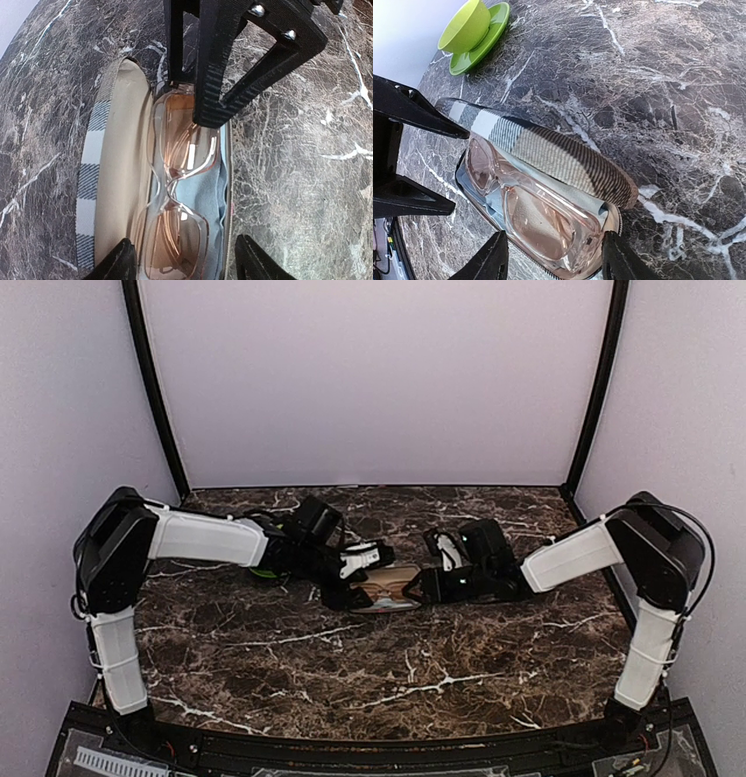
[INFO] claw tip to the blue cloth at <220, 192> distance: 4 cm
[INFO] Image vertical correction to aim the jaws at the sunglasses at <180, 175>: Up
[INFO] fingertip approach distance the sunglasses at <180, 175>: 4 cm
